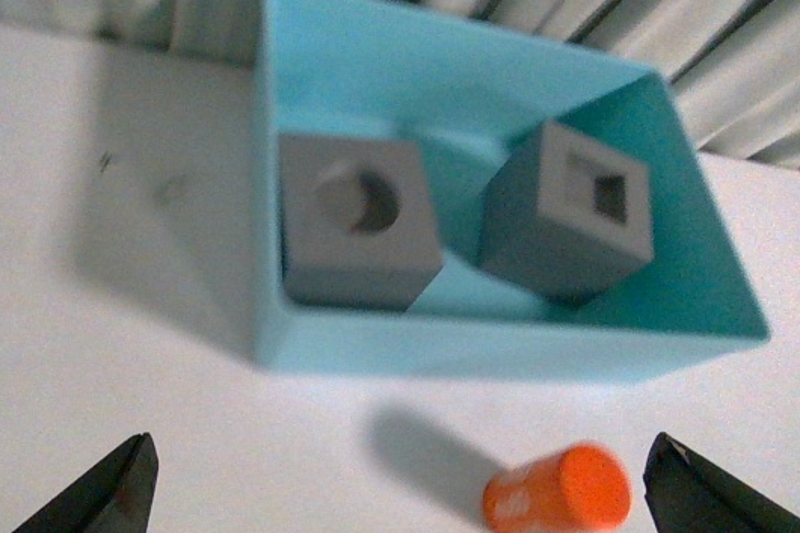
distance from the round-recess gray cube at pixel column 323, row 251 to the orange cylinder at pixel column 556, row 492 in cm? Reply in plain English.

Measured in 3D, the distance from the round-recess gray cube at pixel column 323, row 251 to the orange cylinder at pixel column 556, row 492 is 17.4 cm.

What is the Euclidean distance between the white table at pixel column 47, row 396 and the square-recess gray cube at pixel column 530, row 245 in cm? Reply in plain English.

The distance from the white table at pixel column 47, row 396 to the square-recess gray cube at pixel column 530, row 245 is 31.7 cm.

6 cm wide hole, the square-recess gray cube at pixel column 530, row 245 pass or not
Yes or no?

No

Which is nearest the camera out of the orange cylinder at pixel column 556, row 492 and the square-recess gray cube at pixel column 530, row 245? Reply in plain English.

From the camera's viewpoint, the closer of the orange cylinder at pixel column 556, row 492 and the square-recess gray cube at pixel column 530, row 245 is the orange cylinder.

